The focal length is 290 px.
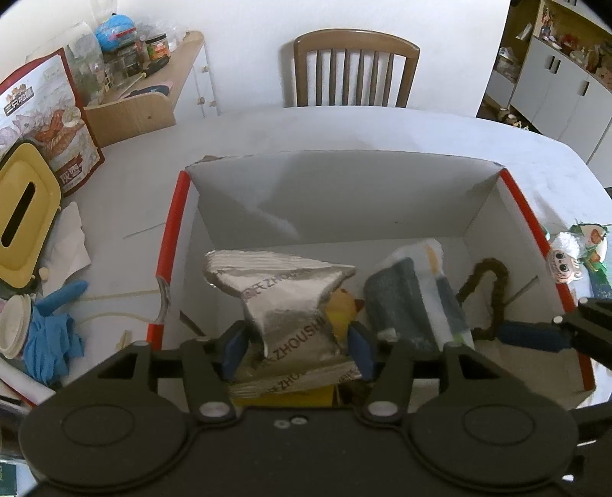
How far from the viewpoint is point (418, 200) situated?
240 millimetres

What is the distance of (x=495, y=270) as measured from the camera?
0.22 metres

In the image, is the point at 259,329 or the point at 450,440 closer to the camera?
the point at 450,440

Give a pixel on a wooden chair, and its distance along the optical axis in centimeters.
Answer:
(357, 40), 72.7 centimeters

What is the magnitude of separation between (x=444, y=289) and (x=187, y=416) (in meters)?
0.19

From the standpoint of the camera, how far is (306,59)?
759 millimetres

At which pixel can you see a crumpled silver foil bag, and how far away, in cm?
(283, 290), 14.2 cm

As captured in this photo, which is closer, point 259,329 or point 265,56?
point 259,329

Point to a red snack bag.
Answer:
[50,114]

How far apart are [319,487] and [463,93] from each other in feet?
4.99

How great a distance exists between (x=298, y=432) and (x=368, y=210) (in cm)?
22.1

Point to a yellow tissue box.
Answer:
[27, 214]

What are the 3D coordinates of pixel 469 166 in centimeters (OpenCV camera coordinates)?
(14.5, -8.2, 20.4)

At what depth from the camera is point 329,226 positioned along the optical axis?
26.4 cm

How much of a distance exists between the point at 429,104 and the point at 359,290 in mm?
1257

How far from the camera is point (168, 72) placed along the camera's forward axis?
1.705ft

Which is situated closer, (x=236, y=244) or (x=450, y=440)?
(x=450, y=440)

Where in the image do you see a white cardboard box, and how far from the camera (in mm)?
[337, 191], 229 mm

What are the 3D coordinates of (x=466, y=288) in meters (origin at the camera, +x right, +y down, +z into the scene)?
(0.156, 0.026, 0.235)

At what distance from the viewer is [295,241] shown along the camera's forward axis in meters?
0.28

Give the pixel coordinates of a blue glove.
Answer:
(50,340)

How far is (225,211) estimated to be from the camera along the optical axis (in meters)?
0.23

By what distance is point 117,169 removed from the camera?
36.5 centimetres
